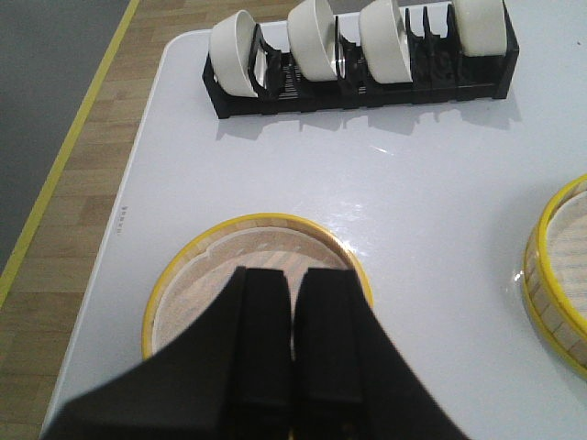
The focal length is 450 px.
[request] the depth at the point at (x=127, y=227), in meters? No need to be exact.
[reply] 0.58 m.
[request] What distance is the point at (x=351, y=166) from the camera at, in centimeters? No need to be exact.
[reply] 58 cm from the camera.
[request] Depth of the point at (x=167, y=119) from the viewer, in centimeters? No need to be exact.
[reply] Around 69 cm.
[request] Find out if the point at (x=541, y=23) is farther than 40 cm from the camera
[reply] Yes.
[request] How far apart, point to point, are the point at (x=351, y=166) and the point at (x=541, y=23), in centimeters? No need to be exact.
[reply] The distance is about 38 cm.
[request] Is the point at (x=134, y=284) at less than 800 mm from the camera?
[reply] Yes.
